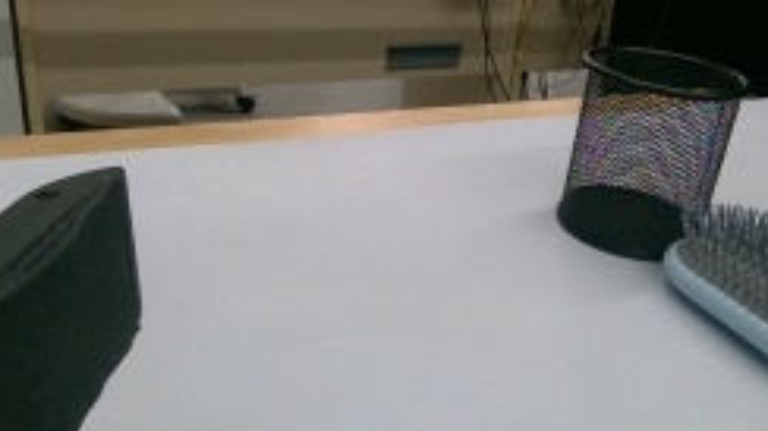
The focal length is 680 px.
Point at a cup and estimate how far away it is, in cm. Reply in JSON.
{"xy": [665, 95], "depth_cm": 33.3}
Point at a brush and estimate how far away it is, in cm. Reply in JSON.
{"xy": [725, 262], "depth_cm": 33.1}
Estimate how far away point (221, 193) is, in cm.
40.0
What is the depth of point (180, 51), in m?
1.485
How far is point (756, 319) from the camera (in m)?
0.292
